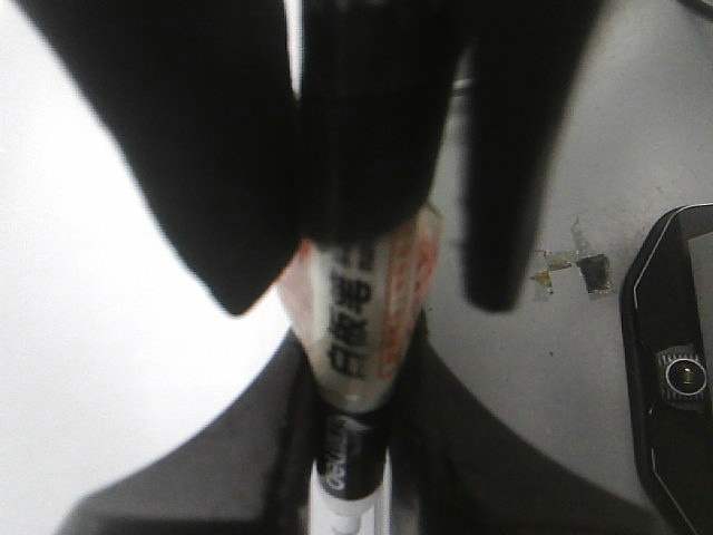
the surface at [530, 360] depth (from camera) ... 99.4 cm.
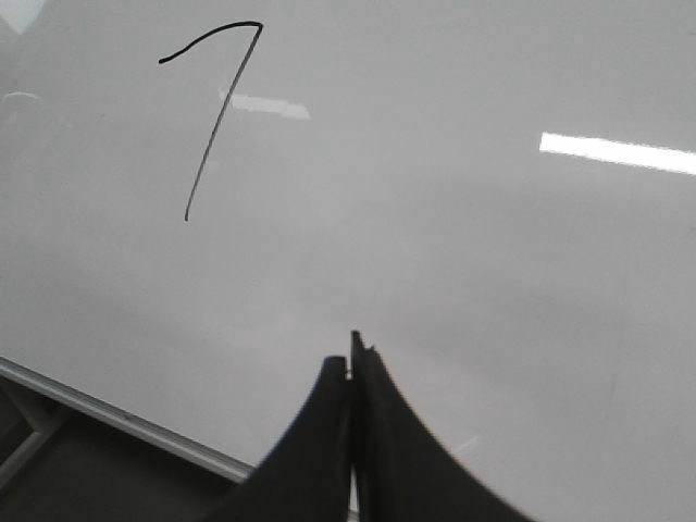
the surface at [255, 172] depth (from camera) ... 40.2 cm.
